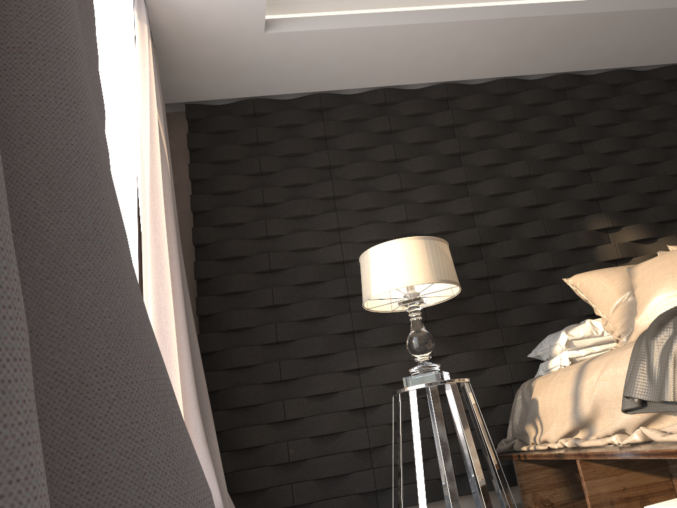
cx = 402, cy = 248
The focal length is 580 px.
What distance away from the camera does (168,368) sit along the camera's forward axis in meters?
2.19

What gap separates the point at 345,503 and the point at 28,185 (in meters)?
2.75

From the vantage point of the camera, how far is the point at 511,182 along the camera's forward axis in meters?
3.51

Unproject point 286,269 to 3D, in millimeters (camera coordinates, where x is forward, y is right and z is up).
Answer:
(3197, -637, -117)

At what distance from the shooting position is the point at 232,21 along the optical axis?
114 inches

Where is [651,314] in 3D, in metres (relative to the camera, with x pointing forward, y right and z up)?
(2.29, 0.98, -0.26)

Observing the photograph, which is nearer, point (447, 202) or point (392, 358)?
point (392, 358)

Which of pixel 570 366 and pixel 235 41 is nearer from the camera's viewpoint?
pixel 570 366

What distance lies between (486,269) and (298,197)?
1158mm

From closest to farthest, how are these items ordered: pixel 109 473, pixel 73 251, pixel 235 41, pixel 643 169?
pixel 109 473 < pixel 73 251 < pixel 235 41 < pixel 643 169

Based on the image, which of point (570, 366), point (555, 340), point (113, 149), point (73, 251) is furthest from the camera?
point (555, 340)

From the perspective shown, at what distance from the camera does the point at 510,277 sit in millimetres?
3302

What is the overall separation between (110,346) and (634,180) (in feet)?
12.1

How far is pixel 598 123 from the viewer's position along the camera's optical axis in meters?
3.73

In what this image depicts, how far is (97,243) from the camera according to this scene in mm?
382

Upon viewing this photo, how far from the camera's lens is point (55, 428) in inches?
13.1

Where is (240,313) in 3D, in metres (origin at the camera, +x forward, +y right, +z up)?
(3.06, -0.85, -0.34)

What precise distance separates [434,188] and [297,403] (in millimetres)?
1429

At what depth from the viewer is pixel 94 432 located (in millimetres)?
338

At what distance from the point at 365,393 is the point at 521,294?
1.04 metres

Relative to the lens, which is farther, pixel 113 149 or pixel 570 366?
pixel 570 366

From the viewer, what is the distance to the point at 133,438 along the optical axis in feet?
1.14

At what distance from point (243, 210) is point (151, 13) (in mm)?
1078
